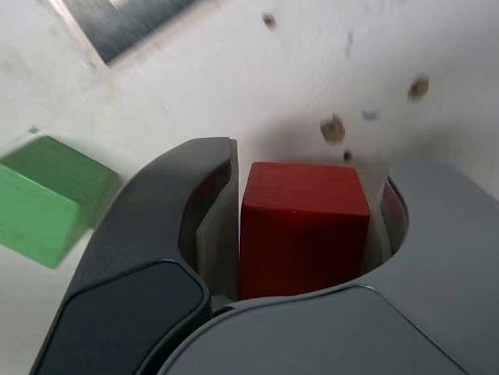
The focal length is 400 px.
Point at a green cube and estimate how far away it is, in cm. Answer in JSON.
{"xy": [48, 192], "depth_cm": 17.2}
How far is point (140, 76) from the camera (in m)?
0.182
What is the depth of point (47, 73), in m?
0.187
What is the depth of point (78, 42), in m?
0.179
